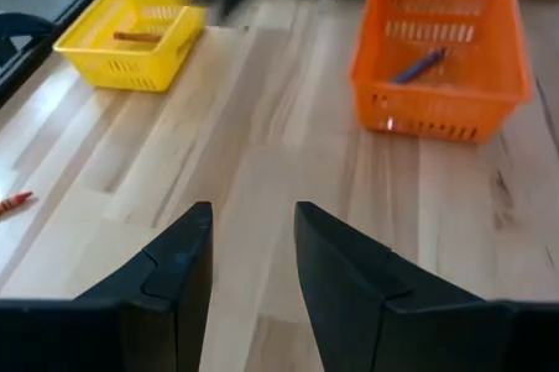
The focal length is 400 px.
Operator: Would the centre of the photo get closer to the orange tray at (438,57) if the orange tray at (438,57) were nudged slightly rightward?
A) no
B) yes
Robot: A
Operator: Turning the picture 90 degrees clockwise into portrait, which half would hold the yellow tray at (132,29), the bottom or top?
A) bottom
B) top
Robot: B
